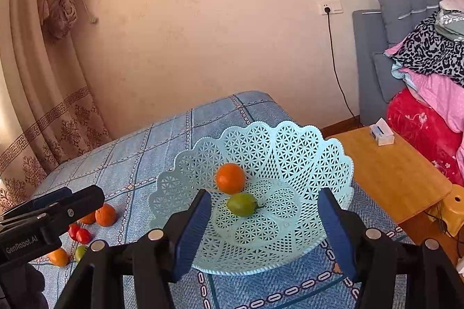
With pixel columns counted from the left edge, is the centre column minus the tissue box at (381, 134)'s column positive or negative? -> negative
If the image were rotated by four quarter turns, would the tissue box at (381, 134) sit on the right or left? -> right
